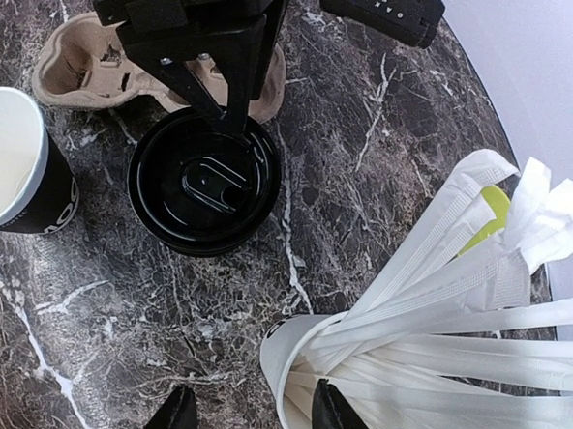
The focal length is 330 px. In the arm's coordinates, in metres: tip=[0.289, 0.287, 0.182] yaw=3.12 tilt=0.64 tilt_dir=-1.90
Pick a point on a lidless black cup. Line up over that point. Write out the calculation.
Lidless black cup: pixel (15, 183)
Where the gripper would land: (210, 329)
Offset right in the picture ≈ -0.118 m
Offset up in the picture ≈ 0.086 m
Picture right, in the arm's axes = (cos(yaw), sin(yaw)) = (cos(3.12), sin(3.12)) = (-1.000, 0.022)
Picture up, in the arm's axes = (-sin(yaw), cos(yaw)) = (-0.022, -1.000)
Move = offset right * picture right + offset up * picture up = -0.118 * (-1.000, 0.022) + 0.086 * (-0.022, -1.000) = (0.116, -0.089) m
New position = tip + move = (0.289, 0.287) + (0.116, -0.089) = (0.405, 0.198) m
Distance to move = sqrt(0.116^2 + (-0.089)^2) = 0.146 m
Lined up to begin with (within 0.02 m)? 0.146 >= 0.02, so no
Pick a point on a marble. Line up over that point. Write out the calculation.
Marble: pixel (81, 323)
Where the gripper would land: (210, 329)
Offset right in the picture ≈ -0.107 m
Offset up in the picture ≈ 0.003 m
Picture right, in the arm's axes = (cos(yaw), sin(yaw)) = (cos(3.12), sin(3.12)) = (-1.000, 0.022)
Picture up, in the arm's axes = (-sin(yaw), cos(yaw)) = (-0.022, -1.000)
Move = offset right * picture right + offset up * picture up = -0.107 * (-1.000, 0.022) + 0.003 * (-0.022, -1.000) = (0.107, -0.005) m
New position = tip + move = (0.289, 0.287) + (0.107, -0.005) = (0.396, 0.282) m
Distance to move = sqrt(0.107^2 + (-0.005)^2) = 0.107 m
Lined up to begin with (within 0.02 m)? 0.107 >= 0.02, so no
